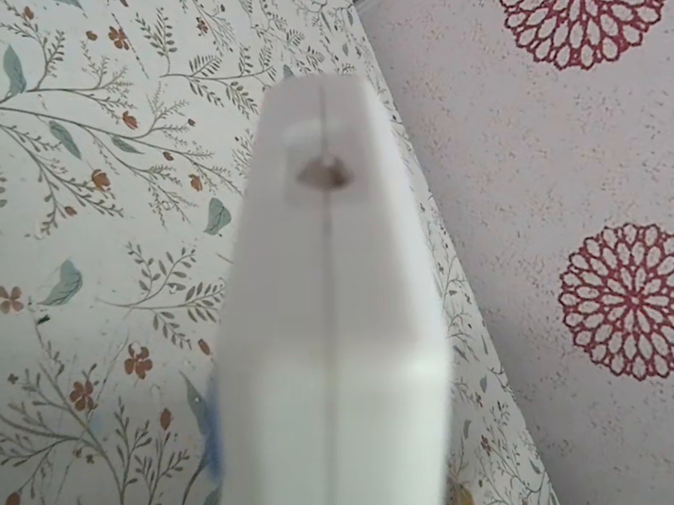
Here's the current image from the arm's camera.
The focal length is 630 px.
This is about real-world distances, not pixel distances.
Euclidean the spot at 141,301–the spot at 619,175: 63cm.
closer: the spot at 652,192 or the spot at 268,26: The spot at 268,26.
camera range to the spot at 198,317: 37cm.
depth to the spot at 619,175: 76cm.
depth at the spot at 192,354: 35cm.
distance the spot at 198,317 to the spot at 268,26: 34cm.
